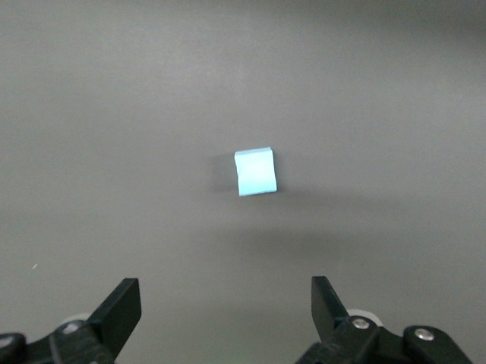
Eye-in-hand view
Operator: Before I do anything, I need to know how wide the light blue block is.
Robot: 0.055 m
Operator: How far does the light blue block lie from the point of view of this shot?
Robot: 0.451 m
